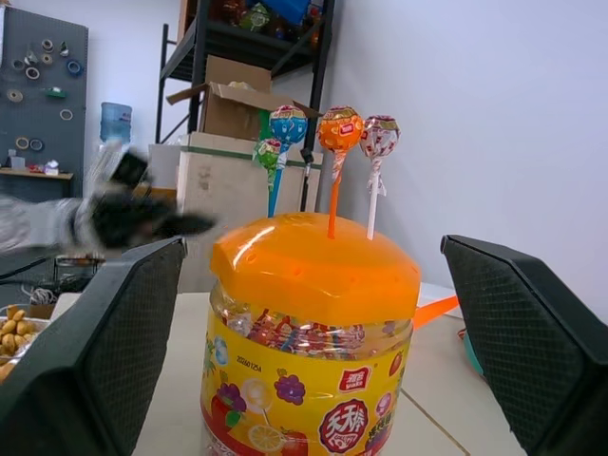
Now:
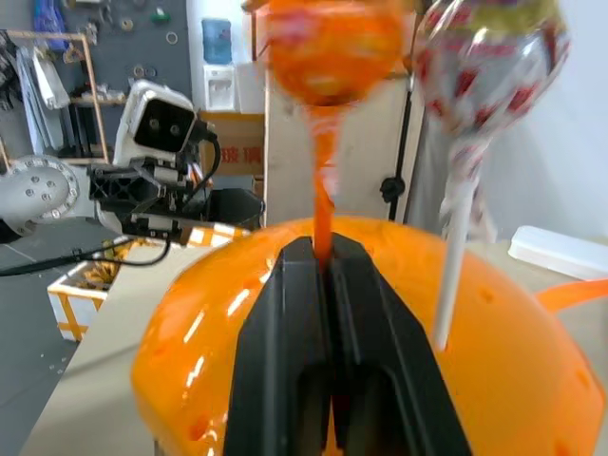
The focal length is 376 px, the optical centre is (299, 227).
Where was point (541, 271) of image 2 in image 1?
hidden
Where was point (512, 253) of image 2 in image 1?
hidden
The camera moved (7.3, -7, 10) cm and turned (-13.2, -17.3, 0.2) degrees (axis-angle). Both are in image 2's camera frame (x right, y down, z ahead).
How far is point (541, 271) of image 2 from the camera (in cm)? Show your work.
In image 1: hidden, so can't triangulate
Estimated depth ~ 62.0 cm
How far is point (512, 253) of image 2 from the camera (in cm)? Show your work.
In image 1: hidden, so can't triangulate
Estimated depth ~ 64.9 cm
